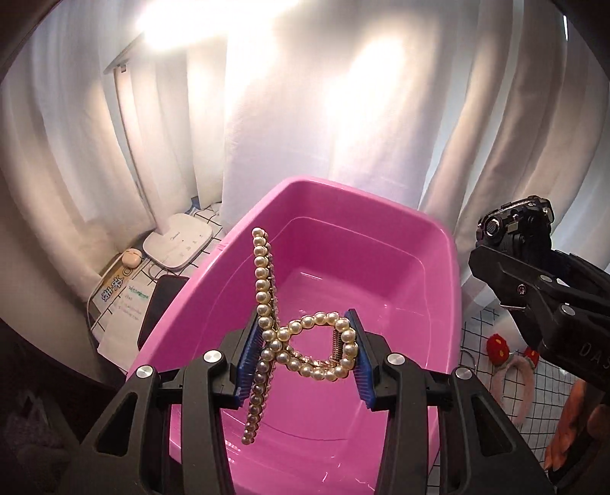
Let me know the depth of the surface at (x=429, y=294). Report lengths in centimetres. Answer in JSON.
=> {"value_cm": 26.4}
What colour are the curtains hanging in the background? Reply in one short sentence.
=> The curtains are white.
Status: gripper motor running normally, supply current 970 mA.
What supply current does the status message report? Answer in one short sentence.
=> The reported supply current is 970 mA.
Estimate how far from the lens the open pink plastic bin at (x=381, y=201) is. Report lengths in centimetres. Answer in JSON.
=> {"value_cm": 29.7}
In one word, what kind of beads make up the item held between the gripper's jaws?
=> Pearls
What is the depth value of the surface at (x=134, y=312) in centimetres? Answer in JSON.
=> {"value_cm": 35.3}
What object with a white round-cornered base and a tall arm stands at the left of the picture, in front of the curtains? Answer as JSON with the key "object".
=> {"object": "desk lamp"}
Depth estimate for the surface at (x=464, y=315), please. Report lengths in centimetres. Answer in JSON.
=> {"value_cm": 36.0}
